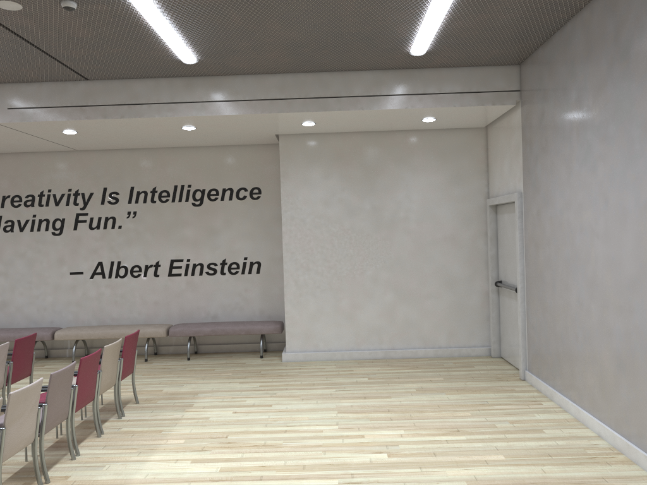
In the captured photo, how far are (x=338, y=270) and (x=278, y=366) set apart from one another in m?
1.71

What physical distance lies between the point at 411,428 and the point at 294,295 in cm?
355

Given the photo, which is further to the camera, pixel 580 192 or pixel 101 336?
pixel 101 336

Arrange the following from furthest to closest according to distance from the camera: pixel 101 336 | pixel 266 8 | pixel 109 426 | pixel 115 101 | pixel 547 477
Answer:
pixel 101 336, pixel 115 101, pixel 109 426, pixel 266 8, pixel 547 477

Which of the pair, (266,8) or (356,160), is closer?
(266,8)

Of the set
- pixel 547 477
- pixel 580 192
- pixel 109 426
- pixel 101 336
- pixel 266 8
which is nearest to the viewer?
pixel 547 477

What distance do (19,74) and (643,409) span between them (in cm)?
746

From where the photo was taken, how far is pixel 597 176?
5.11m

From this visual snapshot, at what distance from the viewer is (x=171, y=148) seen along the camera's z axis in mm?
9510

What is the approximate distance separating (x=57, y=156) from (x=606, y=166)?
332 inches

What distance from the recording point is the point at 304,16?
527 centimetres

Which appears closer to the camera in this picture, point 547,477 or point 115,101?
point 547,477

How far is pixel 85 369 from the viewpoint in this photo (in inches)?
205

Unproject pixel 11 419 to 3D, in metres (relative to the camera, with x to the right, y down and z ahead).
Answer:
(-2.26, 1.28, 4.05)

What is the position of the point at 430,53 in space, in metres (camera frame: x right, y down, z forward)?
(1.24, -2.19, 6.48)

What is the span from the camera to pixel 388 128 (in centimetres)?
838

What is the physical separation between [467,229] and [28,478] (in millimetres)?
6494

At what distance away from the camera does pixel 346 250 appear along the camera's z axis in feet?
28.4

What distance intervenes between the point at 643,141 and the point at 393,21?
252 cm

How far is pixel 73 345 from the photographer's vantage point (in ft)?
31.5

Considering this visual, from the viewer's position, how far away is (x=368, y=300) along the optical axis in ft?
28.4

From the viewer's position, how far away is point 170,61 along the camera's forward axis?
21.2 feet

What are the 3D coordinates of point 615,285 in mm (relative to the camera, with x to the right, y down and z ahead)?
(2525, 364, 4842)
